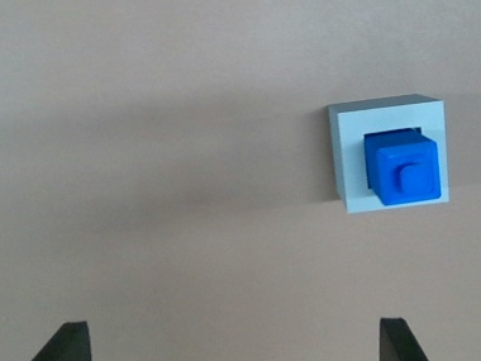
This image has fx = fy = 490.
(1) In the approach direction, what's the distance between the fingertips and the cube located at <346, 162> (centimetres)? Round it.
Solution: 28
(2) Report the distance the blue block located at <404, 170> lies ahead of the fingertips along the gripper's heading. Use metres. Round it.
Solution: 0.21
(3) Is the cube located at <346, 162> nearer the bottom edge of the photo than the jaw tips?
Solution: no
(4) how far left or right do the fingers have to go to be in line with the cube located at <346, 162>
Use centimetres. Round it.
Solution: 7 right
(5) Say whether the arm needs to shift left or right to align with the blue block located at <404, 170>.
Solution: right
